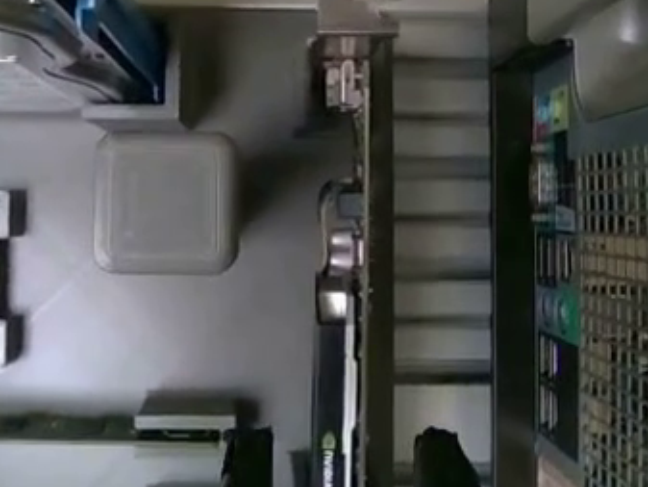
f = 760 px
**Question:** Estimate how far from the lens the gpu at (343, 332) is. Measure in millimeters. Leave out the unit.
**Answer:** 218

